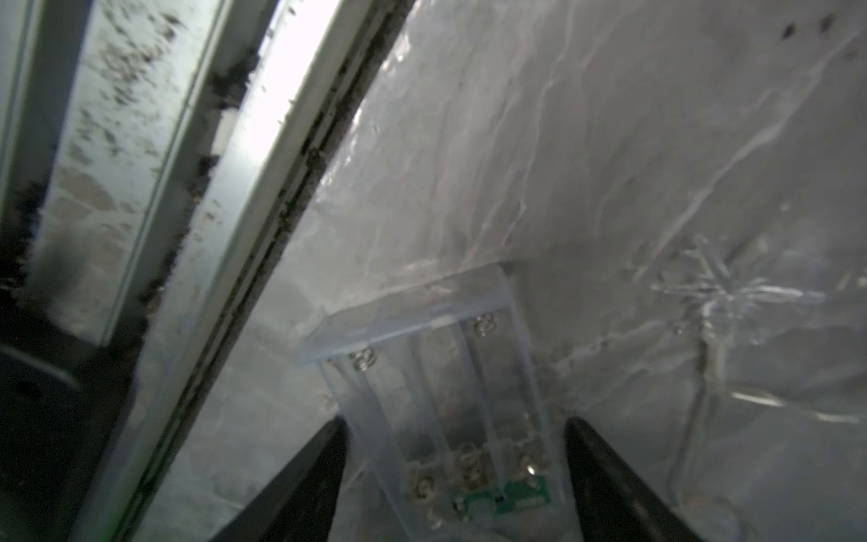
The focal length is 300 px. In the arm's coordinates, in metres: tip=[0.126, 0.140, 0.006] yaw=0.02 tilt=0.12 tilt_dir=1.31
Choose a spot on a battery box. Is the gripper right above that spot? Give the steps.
Battery box: pixel (422, 356)
Going straight down, the gripper lands at: (449, 437)
Offset right in the picture ≈ -0.007 m
Offset up in the picture ≈ 0.027 m
Picture right, in the arm's axes = (cos(yaw), sin(yaw)) = (cos(0.02), sin(0.02)) = (1.000, 0.020)
Picture up, in the arm's axes = (-sin(yaw), cos(yaw)) = (-0.020, 1.000)
Move = offset right × picture right + offset up × picture up = -0.007 × (1.000, 0.020) + 0.027 × (-0.020, 1.000) = (-0.008, 0.027) m
New position = tip + move = (0.126, 0.140) + (-0.008, 0.027) = (0.118, 0.167) m
Distance to move = √((-0.008)² + 0.027²) = 0.028 m
Lined up (within 0.02 m)? 0.028 ≥ 0.02, so no
